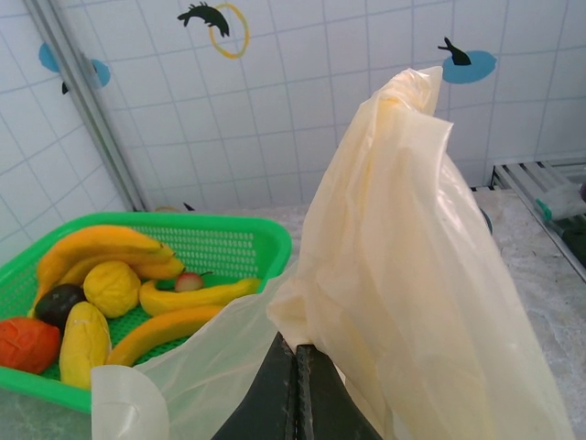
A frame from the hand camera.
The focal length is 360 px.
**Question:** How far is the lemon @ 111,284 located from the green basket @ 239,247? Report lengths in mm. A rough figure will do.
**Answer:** 170 millimetres

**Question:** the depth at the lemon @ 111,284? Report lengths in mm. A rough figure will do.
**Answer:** 459 millimetres

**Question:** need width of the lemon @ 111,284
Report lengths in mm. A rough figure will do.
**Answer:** 72 millimetres

